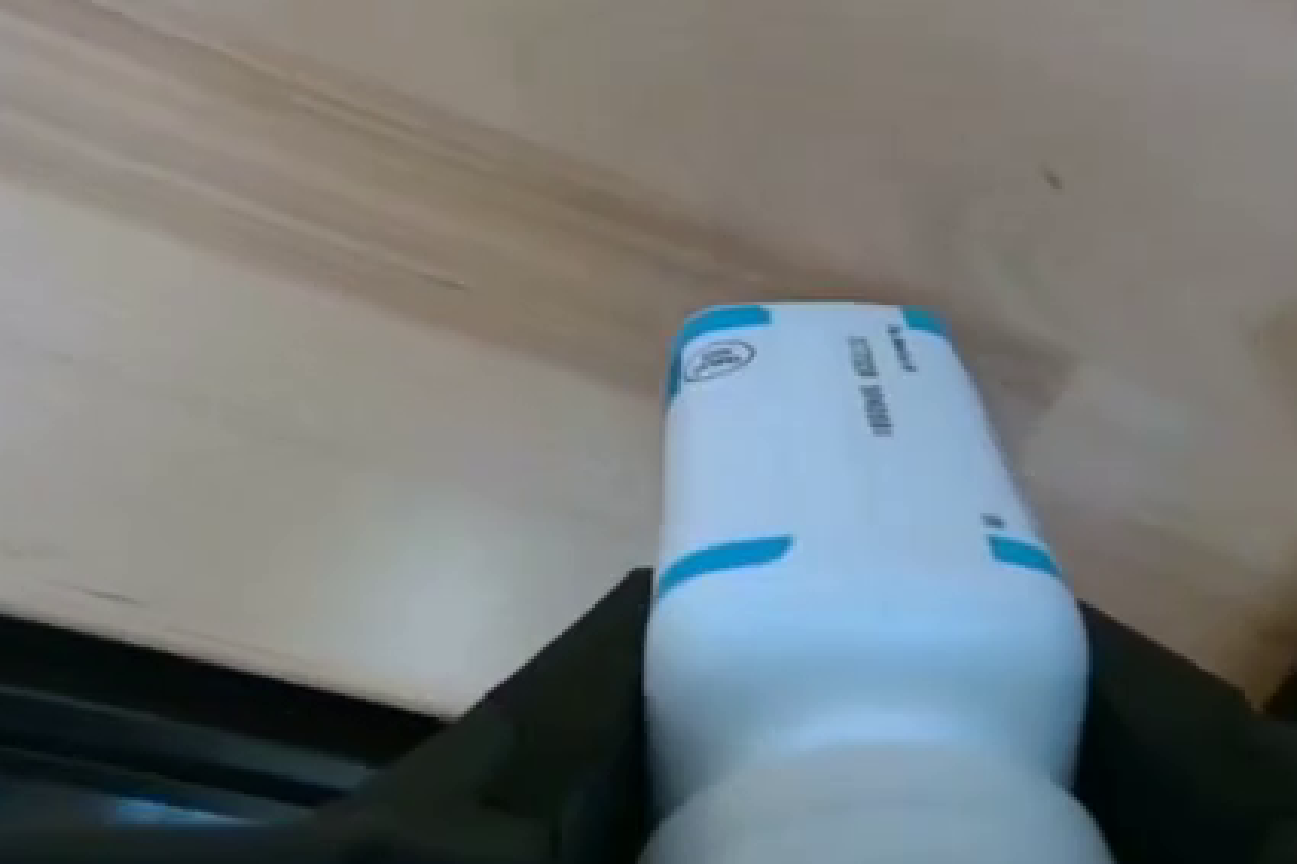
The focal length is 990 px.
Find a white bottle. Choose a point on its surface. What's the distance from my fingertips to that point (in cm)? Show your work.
Where the fingertips would meet: pixel (848, 603), depth ≈ 10.9 cm
White bottle: pixel (874, 856), depth ≈ 6.2 cm
Forward = object depth − fingertip depth = 6.2 − 10.9 = -4.7 cm
Right of the fingertips ≈ -0.3 cm
Down from the fingertips ≈ 0.8 cm
Total distance = √(forward² + right² + down²) = √((-4.7)² + (-0.3)² + 0.8²) = 4.8 cm
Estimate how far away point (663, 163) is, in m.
0.12
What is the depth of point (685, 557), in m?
0.08
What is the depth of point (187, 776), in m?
0.16
